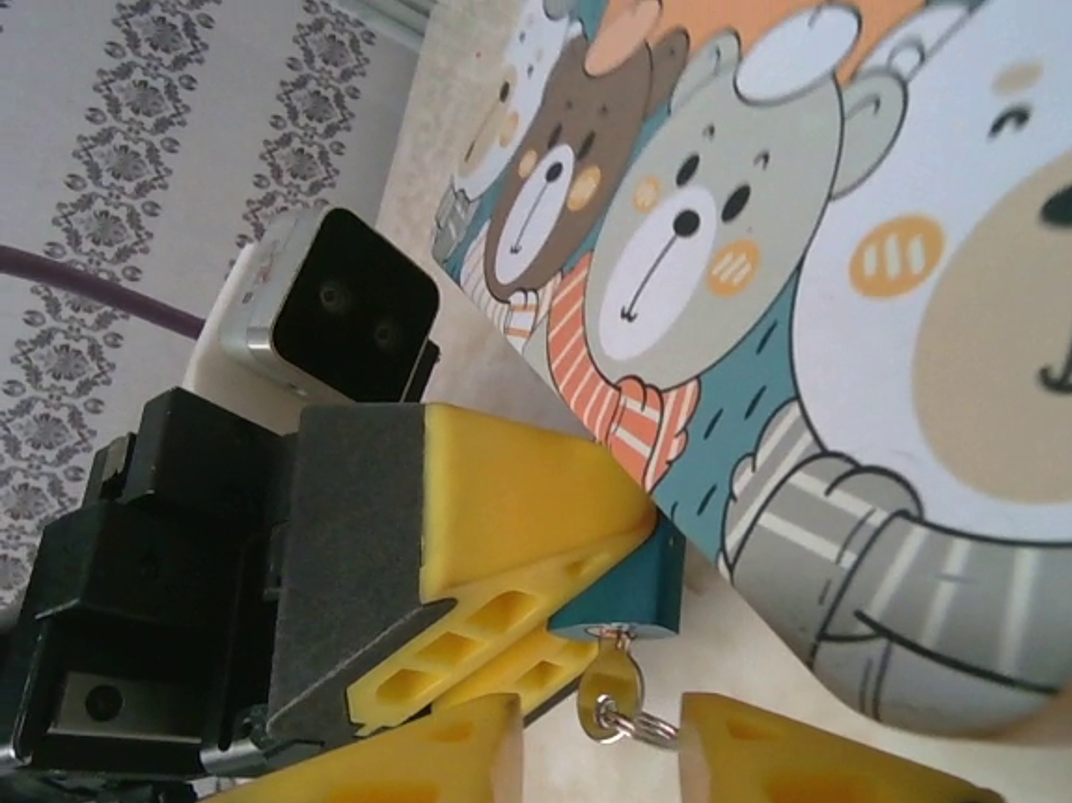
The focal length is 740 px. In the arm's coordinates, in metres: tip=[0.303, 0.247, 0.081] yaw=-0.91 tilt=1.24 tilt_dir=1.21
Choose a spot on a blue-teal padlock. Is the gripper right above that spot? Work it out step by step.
Blue-teal padlock: pixel (636, 595)
Going straight down, the gripper lands at: (601, 730)
Error right in the image ≈ -0.010 m (measured parallel to the ground, though from here the point appears right of the landing spot)
Error up in the image ≈ 0.023 m
Image right, in the arm's axes = (cos(yaw), sin(yaw)) = (cos(-0.91), sin(-0.91)) = (0.614, -0.790)
Image up, in the arm's axes = (-sin(yaw), cos(yaw)) = (0.790, 0.614)
Move = error right * image right + error up * image up = -0.010 * (0.614, -0.790) + 0.023 * (0.790, 0.614) = (0.012, 0.022) m
Target = tip + move = (0.303, 0.247) + (0.012, 0.022) = (0.315, 0.269) m
Length of the move = sqrt(0.012^2 + 0.022^2) = 0.025 m
Lined up (within 0.02 m)? 0.025 >= 0.02, so no
